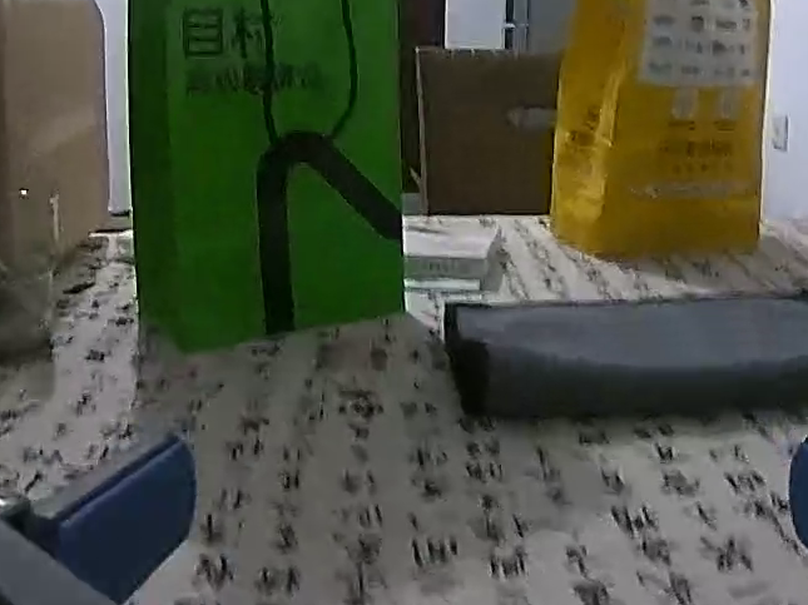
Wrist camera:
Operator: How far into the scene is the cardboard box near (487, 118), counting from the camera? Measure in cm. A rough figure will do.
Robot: 156 cm
